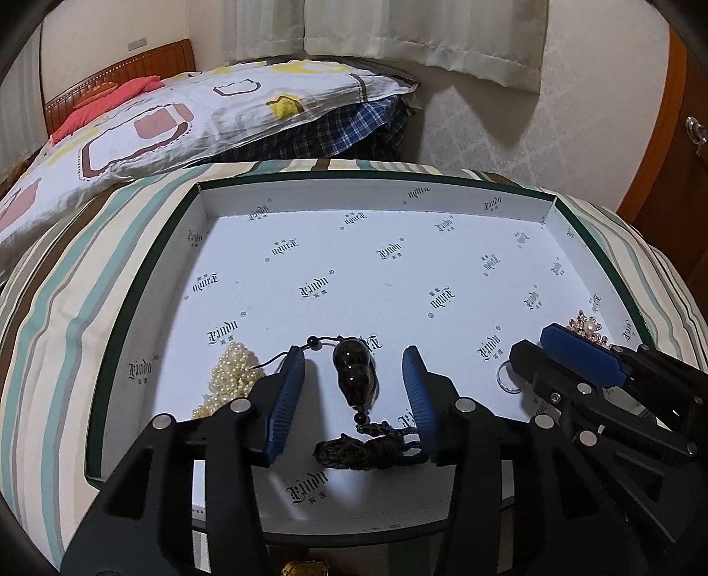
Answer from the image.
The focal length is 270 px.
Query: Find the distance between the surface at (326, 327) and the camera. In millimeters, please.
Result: 143 millimeters
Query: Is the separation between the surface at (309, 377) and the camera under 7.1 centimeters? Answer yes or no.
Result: no
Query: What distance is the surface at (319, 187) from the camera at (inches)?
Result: 7.7 inches
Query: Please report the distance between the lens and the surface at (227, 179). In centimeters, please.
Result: 18.2 centimeters
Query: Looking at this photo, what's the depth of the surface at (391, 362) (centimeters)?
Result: 13.3 centimeters
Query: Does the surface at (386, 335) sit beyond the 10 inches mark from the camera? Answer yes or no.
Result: no
